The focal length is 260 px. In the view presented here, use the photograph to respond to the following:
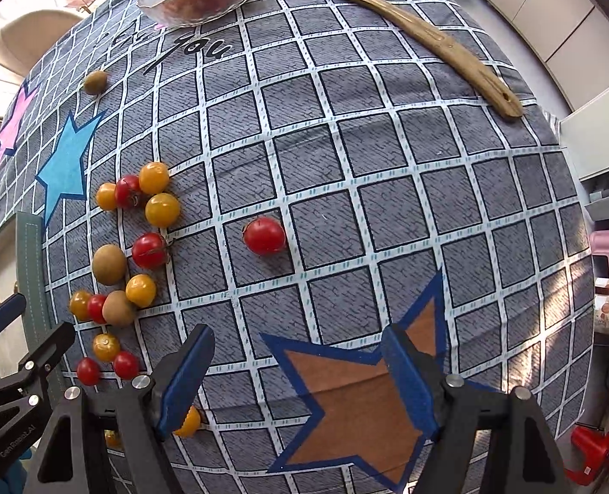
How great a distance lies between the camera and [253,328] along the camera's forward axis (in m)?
0.14

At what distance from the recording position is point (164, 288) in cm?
14.4

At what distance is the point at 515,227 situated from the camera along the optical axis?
0.13 meters

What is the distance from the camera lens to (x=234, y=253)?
14.2 cm

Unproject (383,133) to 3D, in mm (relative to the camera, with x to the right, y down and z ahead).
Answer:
(47, -67, 141)

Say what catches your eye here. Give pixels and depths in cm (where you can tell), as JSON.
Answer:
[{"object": "grey grid-patterned tablecloth", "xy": [346, 172], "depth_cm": 14.2}, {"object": "long wooden stick", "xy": [411, 31]}]

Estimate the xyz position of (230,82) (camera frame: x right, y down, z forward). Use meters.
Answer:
(-0.049, -0.113, 0.150)

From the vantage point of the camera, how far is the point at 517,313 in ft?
0.41

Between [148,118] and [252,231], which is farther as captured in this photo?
[148,118]

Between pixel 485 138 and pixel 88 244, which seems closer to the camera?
pixel 485 138

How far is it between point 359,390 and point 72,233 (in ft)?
0.81

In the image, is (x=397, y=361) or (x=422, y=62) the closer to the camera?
(x=397, y=361)

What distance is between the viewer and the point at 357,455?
0.13 m

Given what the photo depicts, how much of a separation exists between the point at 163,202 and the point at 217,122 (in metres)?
0.06

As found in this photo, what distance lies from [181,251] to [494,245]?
0.19 meters

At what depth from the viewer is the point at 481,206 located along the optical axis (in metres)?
0.13

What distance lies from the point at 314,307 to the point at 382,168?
0.281ft

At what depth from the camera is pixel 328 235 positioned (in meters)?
0.14
